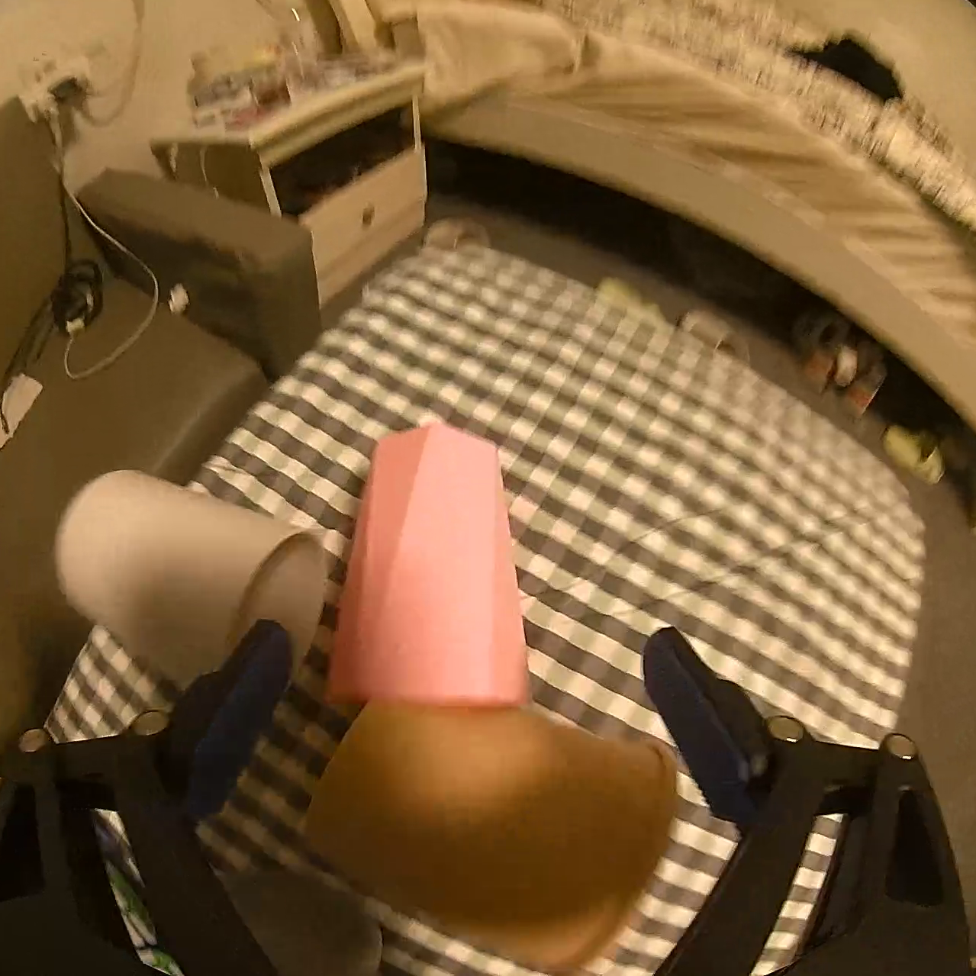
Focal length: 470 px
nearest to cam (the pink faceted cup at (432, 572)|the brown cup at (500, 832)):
The brown cup
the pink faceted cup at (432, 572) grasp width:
54 mm
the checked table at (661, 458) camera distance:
215 mm
